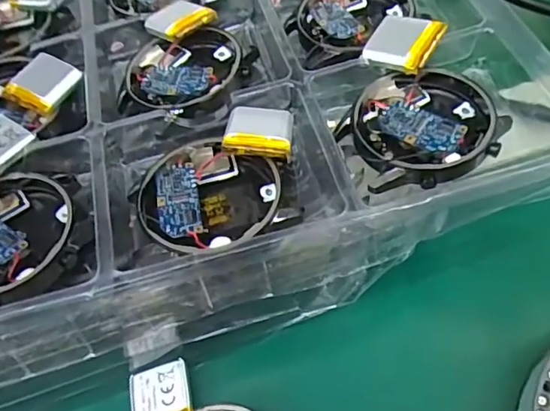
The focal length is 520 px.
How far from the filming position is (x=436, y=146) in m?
0.16

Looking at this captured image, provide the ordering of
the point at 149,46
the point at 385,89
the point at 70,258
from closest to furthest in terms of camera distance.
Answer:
the point at 70,258 < the point at 385,89 < the point at 149,46

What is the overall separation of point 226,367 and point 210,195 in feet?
0.23

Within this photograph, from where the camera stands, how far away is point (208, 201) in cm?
16.7

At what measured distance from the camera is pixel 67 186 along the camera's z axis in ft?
0.56

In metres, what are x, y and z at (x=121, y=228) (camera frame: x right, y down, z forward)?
(-0.049, 0.007, 0.165)

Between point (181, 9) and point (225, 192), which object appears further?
point (181, 9)

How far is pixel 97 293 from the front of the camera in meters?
0.14

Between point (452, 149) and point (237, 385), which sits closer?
point (452, 149)

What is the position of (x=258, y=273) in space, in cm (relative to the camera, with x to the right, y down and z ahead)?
(-0.5, 2.2, 16.4)

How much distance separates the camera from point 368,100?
0.587 ft

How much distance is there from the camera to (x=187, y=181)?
0.16 m

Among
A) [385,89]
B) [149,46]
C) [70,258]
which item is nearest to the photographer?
[70,258]

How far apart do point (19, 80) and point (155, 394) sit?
0.406ft

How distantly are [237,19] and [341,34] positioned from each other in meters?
0.05

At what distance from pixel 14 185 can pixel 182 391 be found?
0.09m

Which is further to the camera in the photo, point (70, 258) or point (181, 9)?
point (181, 9)

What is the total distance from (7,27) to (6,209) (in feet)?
0.36

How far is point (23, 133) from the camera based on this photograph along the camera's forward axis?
6.90 inches

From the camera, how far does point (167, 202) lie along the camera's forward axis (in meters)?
0.15

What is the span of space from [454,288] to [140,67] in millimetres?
153

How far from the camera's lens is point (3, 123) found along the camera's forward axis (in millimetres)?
178

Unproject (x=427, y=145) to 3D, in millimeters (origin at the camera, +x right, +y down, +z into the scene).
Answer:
(47, -19, 161)
